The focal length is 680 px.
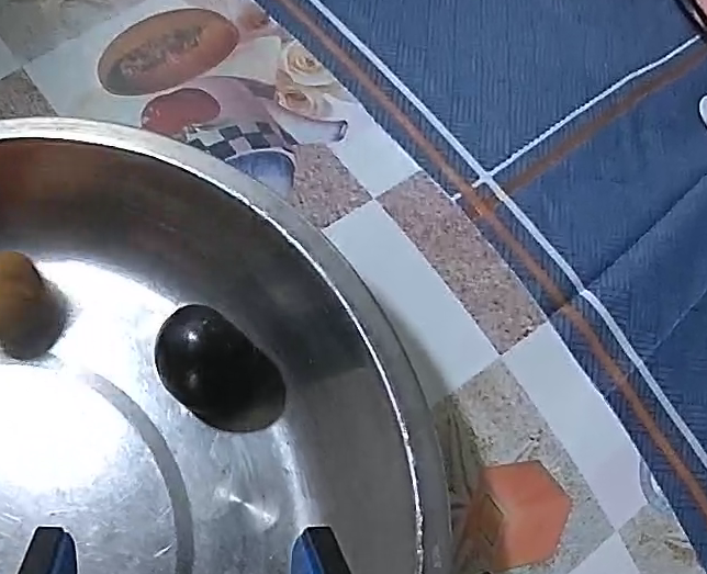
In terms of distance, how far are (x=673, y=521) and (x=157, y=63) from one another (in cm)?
22.7

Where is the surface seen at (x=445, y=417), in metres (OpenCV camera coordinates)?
(0.026, 0.035, 0.183)

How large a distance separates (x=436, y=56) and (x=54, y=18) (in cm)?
14.8

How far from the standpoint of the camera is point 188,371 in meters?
0.162

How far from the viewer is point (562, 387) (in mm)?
191

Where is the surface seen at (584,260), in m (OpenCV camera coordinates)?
(0.076, -0.010, 0.212)

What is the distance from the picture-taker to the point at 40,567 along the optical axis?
0.088 m

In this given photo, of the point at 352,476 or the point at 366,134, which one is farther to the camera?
the point at 366,134

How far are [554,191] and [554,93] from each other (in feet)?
0.149

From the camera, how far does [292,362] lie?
0.176 meters

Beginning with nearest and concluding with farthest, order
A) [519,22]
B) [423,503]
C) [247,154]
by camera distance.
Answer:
1. [423,503]
2. [247,154]
3. [519,22]

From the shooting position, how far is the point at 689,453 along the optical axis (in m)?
0.189

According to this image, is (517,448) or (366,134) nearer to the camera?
(517,448)

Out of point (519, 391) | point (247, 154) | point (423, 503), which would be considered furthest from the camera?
point (247, 154)

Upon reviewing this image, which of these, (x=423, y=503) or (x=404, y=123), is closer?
(x=423, y=503)

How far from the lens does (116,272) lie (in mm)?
188

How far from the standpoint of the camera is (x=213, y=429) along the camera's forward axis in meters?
0.176

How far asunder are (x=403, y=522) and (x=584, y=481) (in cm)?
6.7

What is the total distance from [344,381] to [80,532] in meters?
0.081

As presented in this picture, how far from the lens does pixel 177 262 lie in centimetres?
18.5

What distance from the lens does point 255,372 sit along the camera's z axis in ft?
0.565

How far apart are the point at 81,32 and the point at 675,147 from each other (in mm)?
232

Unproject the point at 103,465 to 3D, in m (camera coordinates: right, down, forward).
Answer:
(-0.067, 0.048, 0.168)
